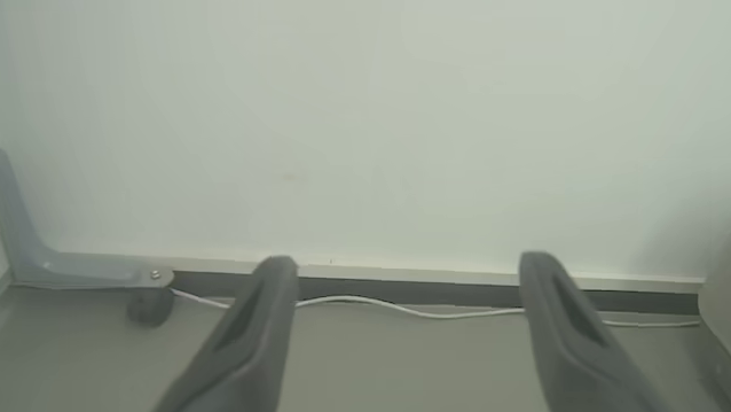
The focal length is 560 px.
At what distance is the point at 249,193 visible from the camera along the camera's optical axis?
0.79 meters

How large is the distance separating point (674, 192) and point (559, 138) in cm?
21.1

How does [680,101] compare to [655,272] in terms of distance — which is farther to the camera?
[655,272]

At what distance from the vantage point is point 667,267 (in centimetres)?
86.2

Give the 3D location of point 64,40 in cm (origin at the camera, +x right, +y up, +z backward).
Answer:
(-34.6, 19.2, -67.9)

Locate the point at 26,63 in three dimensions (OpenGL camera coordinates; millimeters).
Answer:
(-398, 168, -693)

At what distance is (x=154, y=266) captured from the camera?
819 mm

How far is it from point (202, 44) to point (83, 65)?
146 mm

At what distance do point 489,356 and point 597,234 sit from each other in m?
0.25

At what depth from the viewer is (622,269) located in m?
0.86

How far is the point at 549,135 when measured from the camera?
29.13 inches

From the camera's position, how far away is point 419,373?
752mm

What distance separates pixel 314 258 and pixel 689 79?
0.58m

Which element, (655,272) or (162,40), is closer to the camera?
(162,40)

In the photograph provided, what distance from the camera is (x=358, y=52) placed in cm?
68.5

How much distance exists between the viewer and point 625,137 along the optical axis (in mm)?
738

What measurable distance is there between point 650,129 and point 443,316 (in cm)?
40.8

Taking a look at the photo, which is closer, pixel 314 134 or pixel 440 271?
pixel 314 134

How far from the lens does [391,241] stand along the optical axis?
2.725 ft

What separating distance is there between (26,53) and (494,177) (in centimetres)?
60.2

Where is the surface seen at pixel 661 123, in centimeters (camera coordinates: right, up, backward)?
(41.0, 11.5, -72.7)
